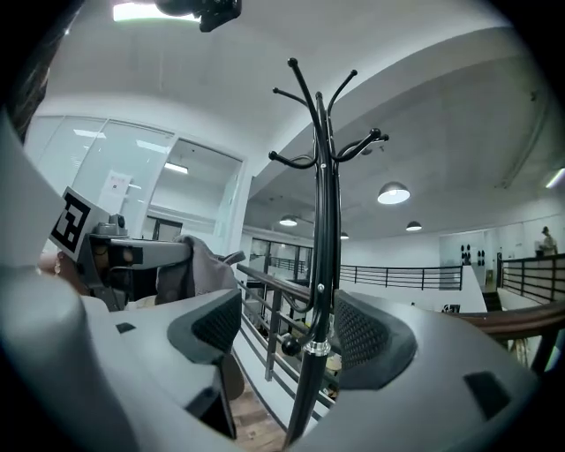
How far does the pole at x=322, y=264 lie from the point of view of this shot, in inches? Depth: 9.1 in.
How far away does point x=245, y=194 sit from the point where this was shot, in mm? 1597 mm, roughly.
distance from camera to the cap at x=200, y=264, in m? Estimated at 0.154 m.
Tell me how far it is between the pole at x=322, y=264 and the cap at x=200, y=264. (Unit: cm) Close to 19.5 cm.
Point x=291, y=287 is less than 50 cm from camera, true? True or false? False.
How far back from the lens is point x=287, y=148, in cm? Roughly 118.4 cm.
